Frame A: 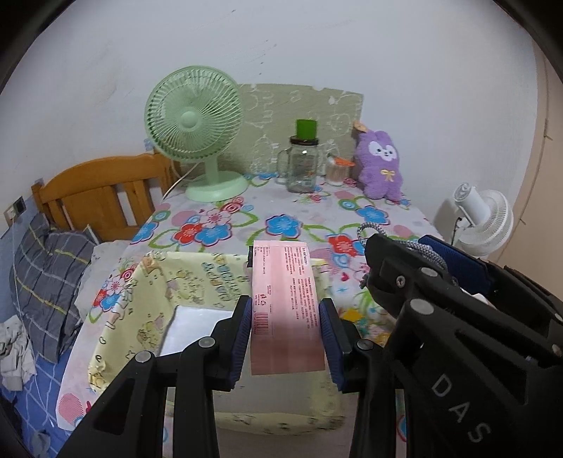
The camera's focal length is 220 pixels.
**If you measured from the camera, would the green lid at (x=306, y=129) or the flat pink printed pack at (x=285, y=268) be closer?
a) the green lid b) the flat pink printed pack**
b) the flat pink printed pack

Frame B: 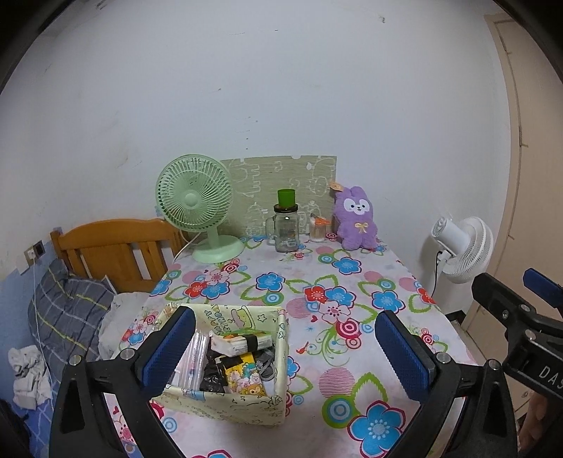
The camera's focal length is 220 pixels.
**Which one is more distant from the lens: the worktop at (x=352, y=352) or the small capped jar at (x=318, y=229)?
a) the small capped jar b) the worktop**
a) the small capped jar

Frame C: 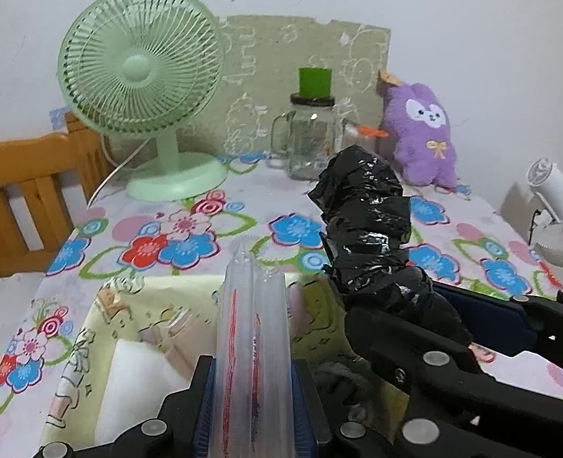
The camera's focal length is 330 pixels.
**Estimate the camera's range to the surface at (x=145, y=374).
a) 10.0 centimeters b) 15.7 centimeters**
b) 15.7 centimeters

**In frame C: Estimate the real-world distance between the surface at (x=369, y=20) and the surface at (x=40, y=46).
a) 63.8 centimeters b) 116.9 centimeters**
a) 63.8 centimeters

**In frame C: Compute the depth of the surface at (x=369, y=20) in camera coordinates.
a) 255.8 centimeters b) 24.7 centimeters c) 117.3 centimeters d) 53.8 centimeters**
d) 53.8 centimeters

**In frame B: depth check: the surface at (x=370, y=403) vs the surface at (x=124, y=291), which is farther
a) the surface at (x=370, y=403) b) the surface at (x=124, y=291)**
b) the surface at (x=124, y=291)

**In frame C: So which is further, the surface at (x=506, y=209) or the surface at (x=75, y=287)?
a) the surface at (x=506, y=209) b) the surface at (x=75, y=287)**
a) the surface at (x=506, y=209)

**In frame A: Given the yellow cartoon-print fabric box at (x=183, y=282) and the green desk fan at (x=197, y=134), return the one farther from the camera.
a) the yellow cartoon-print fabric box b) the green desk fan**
b) the green desk fan

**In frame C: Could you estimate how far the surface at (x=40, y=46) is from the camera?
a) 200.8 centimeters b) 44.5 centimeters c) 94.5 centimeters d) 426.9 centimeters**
b) 44.5 centimeters

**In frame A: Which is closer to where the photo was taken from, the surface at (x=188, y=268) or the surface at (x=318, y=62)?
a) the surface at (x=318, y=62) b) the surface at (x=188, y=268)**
b) the surface at (x=188, y=268)

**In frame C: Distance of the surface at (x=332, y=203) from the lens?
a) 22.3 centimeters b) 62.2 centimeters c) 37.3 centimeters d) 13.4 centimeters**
d) 13.4 centimeters

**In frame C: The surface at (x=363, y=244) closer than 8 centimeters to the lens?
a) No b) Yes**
a) No

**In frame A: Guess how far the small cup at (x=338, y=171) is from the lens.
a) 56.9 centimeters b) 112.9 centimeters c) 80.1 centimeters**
a) 56.9 centimeters

